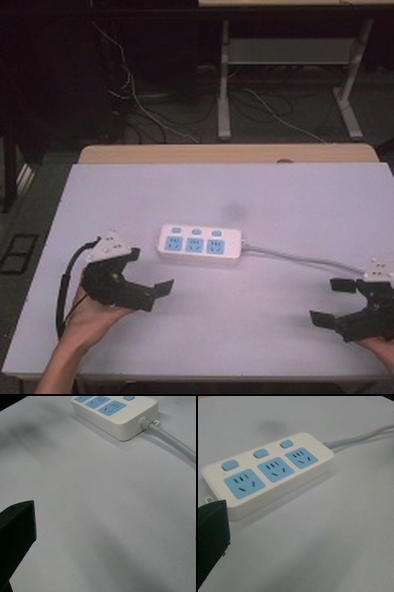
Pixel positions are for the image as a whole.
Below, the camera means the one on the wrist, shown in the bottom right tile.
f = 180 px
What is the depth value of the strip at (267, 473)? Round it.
21 cm
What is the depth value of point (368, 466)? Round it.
29 cm
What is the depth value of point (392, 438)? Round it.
37 cm
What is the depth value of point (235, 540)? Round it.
18 cm
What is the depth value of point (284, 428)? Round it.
33 cm
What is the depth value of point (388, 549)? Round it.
20 cm
